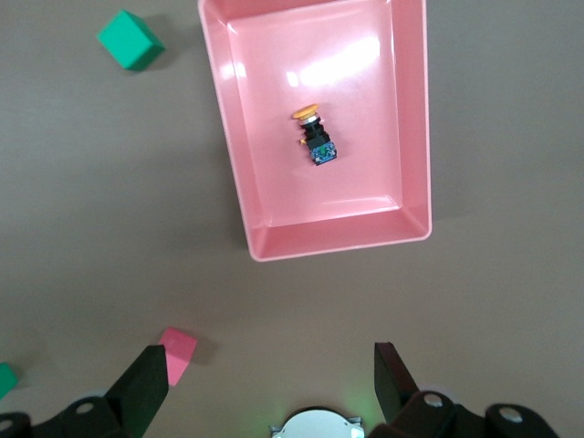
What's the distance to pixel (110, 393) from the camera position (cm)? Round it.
around 11 centimeters
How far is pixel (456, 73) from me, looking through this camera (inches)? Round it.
around 19 inches
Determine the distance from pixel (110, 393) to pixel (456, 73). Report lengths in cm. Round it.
around 53 centimeters
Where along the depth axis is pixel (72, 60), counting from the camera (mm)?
around 482 millimeters
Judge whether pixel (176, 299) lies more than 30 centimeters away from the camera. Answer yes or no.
yes
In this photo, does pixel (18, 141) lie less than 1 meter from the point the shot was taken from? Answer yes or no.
yes
